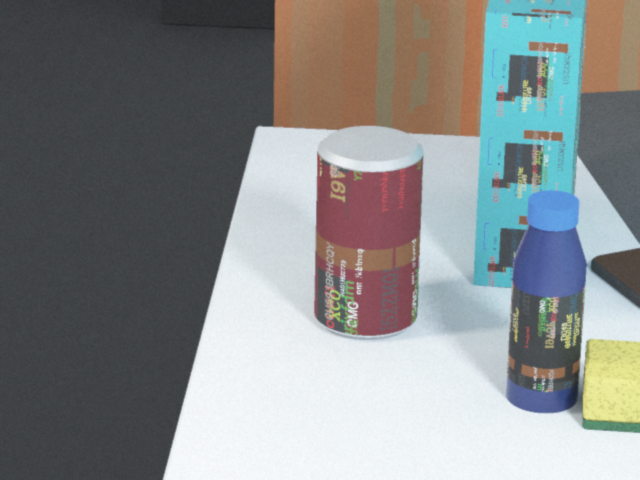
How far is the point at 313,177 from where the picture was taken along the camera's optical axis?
1.875 metres

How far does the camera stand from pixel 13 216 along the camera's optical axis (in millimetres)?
3571

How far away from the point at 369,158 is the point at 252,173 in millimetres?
296

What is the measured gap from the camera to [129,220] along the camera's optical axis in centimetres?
356.7

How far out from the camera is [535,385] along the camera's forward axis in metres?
1.549

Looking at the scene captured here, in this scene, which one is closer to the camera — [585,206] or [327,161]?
[327,161]

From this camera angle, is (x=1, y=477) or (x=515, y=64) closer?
(x=515, y=64)

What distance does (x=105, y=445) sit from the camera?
2.993 m

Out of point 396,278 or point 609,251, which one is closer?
point 396,278

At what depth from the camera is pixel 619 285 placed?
1.704 metres

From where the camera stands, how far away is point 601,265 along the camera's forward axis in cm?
172.7

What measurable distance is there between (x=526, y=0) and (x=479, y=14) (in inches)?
20.84

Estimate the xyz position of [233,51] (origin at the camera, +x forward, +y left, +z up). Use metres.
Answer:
(4.174, 0.139, 0.302)

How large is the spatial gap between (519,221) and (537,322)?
6.73 inches

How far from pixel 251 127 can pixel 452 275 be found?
7.119ft

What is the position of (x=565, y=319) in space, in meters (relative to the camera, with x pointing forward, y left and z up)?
(1.532, -0.144, -0.047)

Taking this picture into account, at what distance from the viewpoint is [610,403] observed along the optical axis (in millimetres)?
1529

